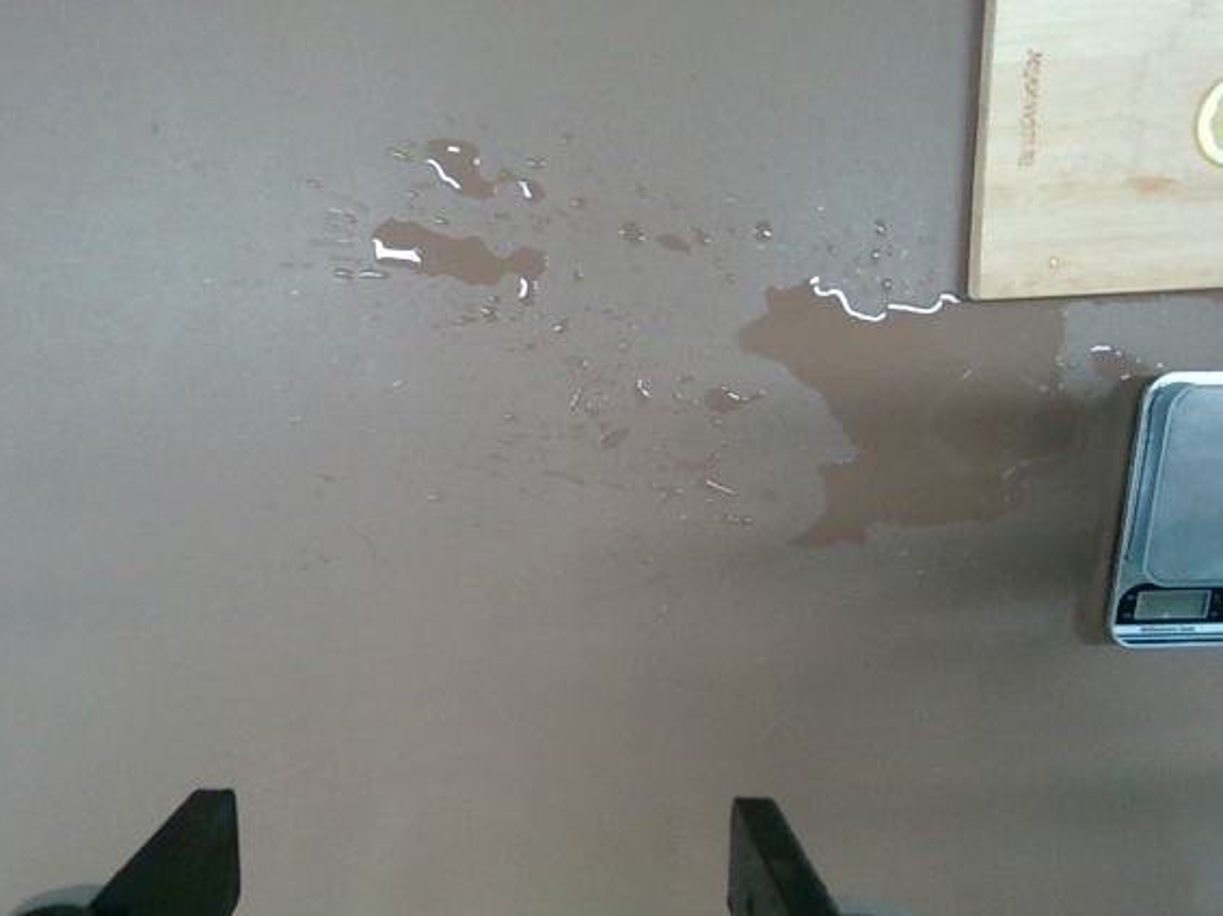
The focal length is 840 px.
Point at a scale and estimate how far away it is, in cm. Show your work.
Pixel: (1167, 577)
Edge pixels: (1165, 376), (1165, 644)
Size in the image = 644 - 376 = 268 px
Actual size ≈ 20.1 cm
Depth = focal length * actual size / size in the image = 840 * 20.1 / 268 = 63.0 cm
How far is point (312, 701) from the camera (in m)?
0.65
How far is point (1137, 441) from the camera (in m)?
0.59
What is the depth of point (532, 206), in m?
0.56
